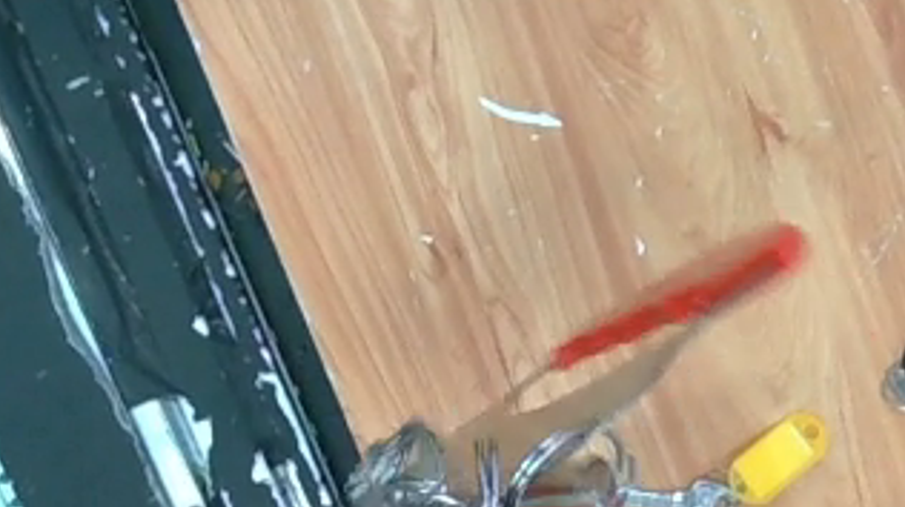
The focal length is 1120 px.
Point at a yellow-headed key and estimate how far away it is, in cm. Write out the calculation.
Position in the image: (794, 445)
Endpoints: (737, 493), (820, 422)
Apparent span = sqrt((820 - 737)^2 + (493 - 422)^2) = 109 px
Physical span: about 4.8 cm
Distance = focal length * physical span / apparent span = 1120 * 4.8 / 109 = 49.3 cm
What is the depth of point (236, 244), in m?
0.45
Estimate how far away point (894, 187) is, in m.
0.46
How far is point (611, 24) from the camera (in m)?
0.45
